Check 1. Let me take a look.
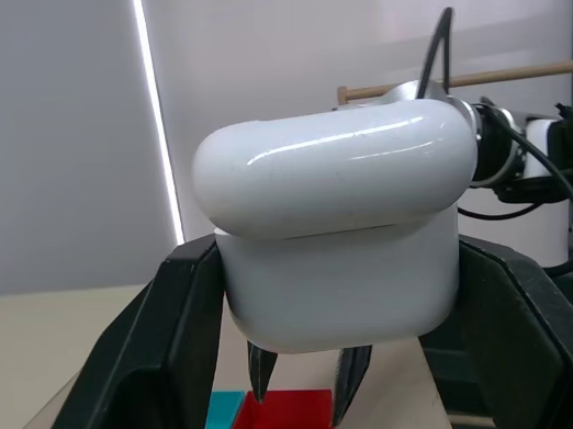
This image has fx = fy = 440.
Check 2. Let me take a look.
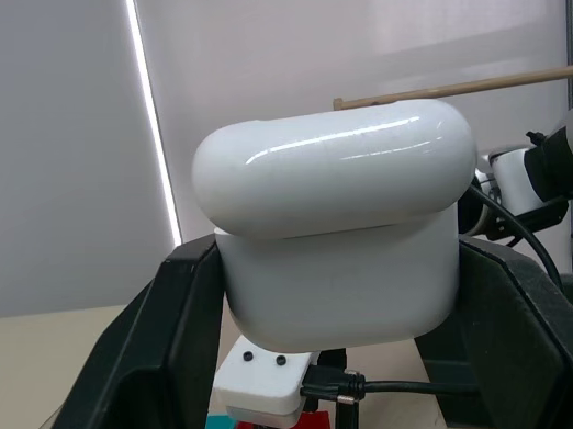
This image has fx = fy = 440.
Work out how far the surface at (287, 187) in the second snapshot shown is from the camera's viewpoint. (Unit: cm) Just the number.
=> 7.4
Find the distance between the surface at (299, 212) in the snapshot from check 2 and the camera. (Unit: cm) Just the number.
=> 7.6
